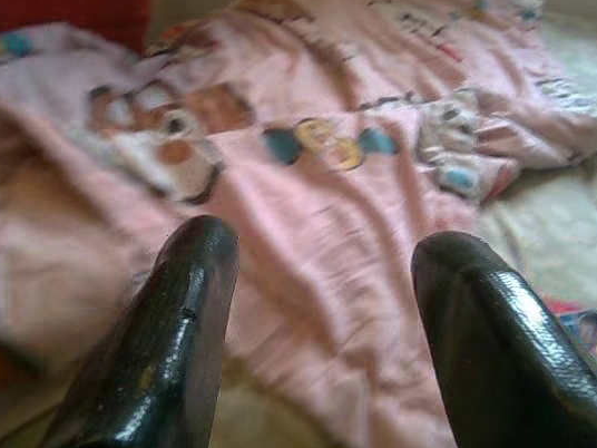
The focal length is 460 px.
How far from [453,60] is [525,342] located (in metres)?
0.849

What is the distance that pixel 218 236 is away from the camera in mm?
94

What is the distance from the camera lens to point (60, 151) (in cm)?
30.6

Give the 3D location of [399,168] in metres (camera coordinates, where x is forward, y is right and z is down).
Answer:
(0.469, 0.104, -0.057)

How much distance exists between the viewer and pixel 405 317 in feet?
1.148

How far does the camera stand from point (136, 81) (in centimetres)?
57.2

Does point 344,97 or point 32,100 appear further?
point 344,97

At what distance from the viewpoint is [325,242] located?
37.6 cm

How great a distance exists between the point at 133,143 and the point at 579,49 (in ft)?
3.792

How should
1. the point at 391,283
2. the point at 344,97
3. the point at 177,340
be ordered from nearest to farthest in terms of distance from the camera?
the point at 177,340, the point at 391,283, the point at 344,97

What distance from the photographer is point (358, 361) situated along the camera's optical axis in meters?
0.319

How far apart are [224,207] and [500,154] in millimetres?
369

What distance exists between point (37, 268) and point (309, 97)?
0.413m

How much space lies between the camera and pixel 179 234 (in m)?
0.093

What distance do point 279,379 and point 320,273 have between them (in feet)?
0.279

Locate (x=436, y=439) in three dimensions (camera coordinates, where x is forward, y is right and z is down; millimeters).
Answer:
(287, 87, 137)

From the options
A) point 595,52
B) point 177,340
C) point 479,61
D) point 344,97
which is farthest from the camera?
point 595,52

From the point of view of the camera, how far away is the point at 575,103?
2.620 ft

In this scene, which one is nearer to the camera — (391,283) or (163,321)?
(163,321)

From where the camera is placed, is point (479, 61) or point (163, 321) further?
point (479, 61)

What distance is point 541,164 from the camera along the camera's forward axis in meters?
0.590

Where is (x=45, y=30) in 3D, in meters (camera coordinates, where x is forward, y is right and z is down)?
(0.525, -0.302, -0.230)

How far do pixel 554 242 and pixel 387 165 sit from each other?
0.700 feet
